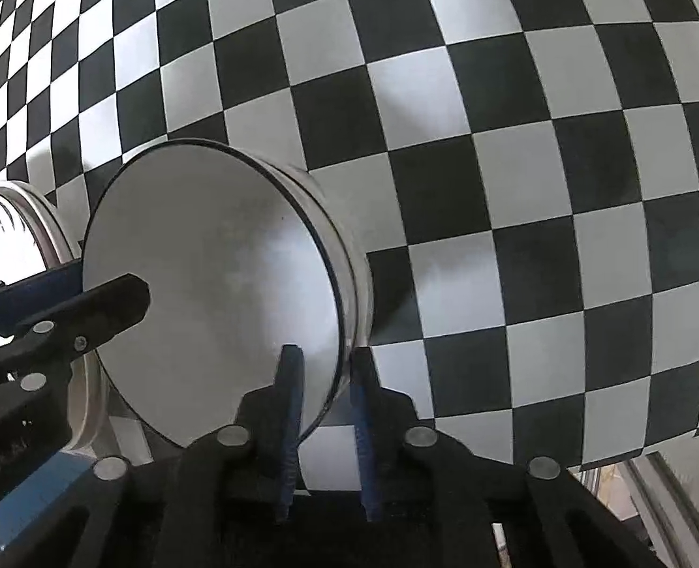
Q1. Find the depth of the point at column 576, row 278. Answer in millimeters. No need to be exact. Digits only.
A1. 156

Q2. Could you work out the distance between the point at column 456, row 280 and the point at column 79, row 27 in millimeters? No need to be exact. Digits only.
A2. 300

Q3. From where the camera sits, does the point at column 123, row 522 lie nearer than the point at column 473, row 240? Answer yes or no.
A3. yes

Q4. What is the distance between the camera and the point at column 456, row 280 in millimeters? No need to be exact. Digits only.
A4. 169

